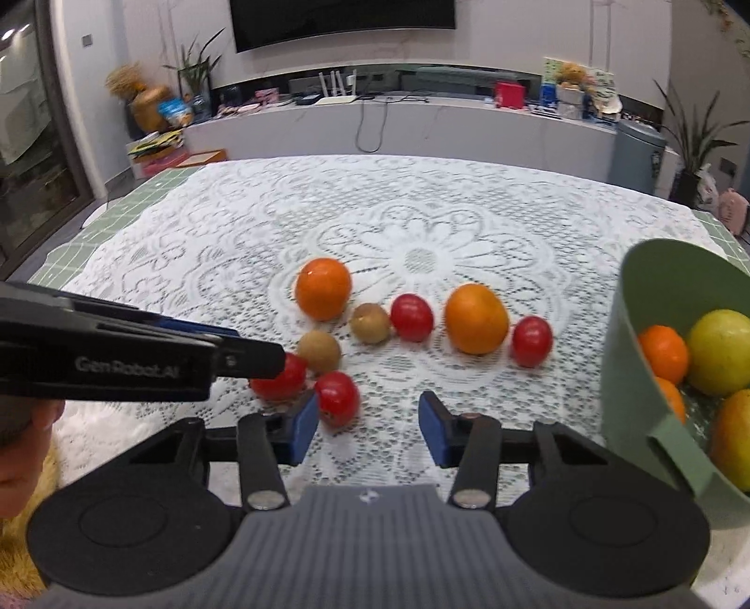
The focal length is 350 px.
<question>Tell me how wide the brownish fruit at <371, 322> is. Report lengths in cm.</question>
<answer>Just about 2.7 centimetres.</answer>
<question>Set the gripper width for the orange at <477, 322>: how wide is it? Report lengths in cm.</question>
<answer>Around 4.0 centimetres, I'd say.</answer>
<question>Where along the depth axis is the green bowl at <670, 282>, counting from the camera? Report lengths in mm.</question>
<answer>Roughly 179 millimetres from the viewpoint.</answer>
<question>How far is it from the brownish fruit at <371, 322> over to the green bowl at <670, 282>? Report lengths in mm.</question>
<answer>Straight line: 218 millimetres.</answer>
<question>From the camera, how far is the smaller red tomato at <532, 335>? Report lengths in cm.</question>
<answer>I'd say 20.2 centimetres.</answer>
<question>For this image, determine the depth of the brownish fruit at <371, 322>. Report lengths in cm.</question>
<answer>Looks like 22.5 centimetres.</answer>
